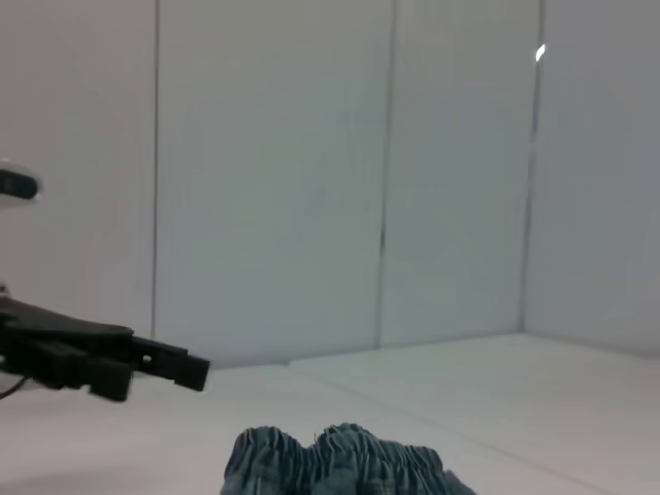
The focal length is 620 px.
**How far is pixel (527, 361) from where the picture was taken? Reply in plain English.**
Somewhere near 40.7 in.

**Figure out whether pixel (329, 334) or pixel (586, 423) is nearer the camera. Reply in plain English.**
Should be pixel (586, 423).

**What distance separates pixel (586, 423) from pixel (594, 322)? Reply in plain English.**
Best guess: 17.9 in.

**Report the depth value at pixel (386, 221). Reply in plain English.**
39.5 in or so.

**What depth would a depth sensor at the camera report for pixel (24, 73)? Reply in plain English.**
About 27.6 in.

